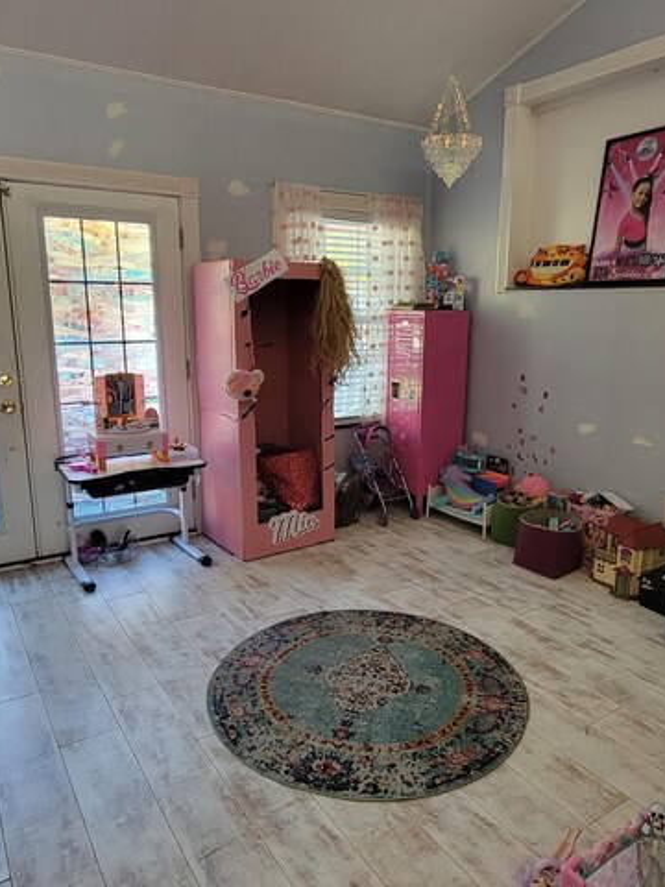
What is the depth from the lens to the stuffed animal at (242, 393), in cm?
350.0
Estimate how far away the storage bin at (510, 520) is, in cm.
400.0
